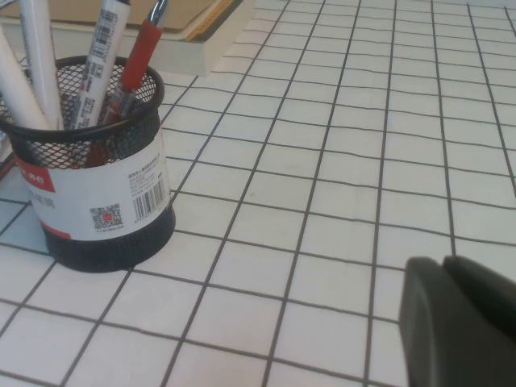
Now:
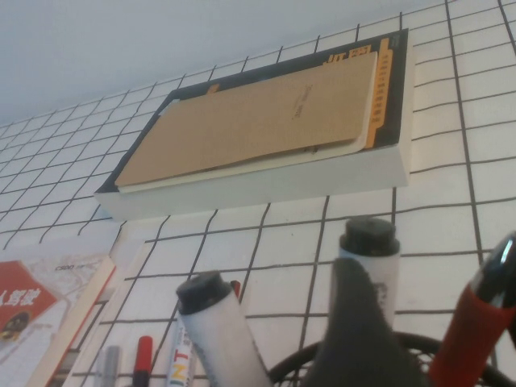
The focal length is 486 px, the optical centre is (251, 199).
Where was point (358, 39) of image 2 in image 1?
out of view
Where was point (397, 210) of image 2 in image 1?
[191, 86]
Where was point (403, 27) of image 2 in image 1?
out of view
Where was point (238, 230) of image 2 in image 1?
hidden
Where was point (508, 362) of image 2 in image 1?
[205, 155]
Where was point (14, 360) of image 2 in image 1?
out of view
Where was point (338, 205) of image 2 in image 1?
hidden
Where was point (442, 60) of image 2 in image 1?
[269, 20]
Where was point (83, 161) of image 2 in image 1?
out of view
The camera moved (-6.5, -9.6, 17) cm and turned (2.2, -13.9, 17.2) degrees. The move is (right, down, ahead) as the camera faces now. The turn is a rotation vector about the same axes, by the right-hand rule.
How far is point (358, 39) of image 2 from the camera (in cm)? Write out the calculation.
Match in image 1: out of view, so can't triangulate
Depth ~ 54.5 cm
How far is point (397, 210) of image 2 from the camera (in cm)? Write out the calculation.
Match in image 1: (191, 86)
Lens distortion: small
Without the rotation = (191, 86) rotated by (-2.2, 13.9, -17.2) degrees = (280, 111)
Shift in x = 280 - 397 = -117 px
Pixels from centre = 280 - 251 = 29 px
Depth = (focal length * move right - pixels from centre * move ahead) / shift = (486 * (-6.5) - 29 * 17) / (-117) = (-3159 - 493) / (-117) = -3652 / (-117) = 31.2 cm
